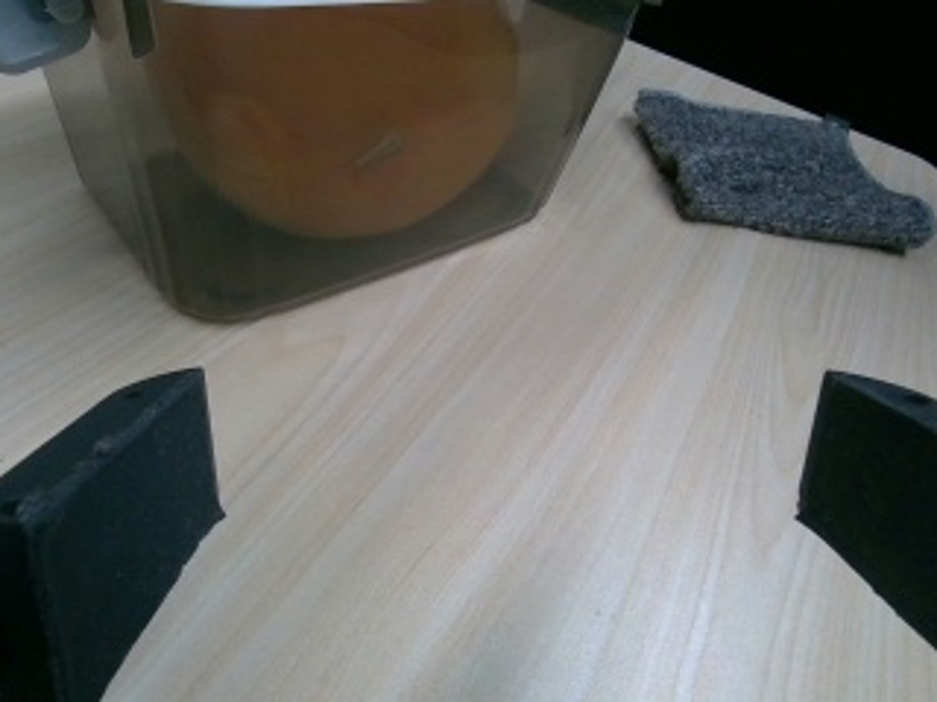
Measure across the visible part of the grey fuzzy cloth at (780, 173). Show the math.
Physical size ≈ 16.7 cm
Edge pixels: (654, 151), (911, 196)
Size in the image = √((911 − 654)² + (196 − 151)²) = 261 px
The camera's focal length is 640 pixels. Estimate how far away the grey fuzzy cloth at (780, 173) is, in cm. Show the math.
Depth = focal length × physical size / size in the image = 640 × 16.7 / 261 = 41.0 cm
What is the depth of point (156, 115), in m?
0.17
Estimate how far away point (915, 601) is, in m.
0.07
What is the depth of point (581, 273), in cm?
30.3
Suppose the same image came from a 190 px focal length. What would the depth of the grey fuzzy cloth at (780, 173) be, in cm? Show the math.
Depth = focal length × physical size / size in the image = 190 × 16.7 / 261 = 12.2 cm
